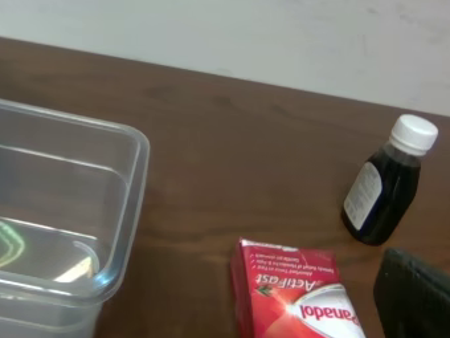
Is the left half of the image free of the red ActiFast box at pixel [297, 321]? yes
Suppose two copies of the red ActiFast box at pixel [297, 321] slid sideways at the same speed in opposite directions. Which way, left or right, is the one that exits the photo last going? left
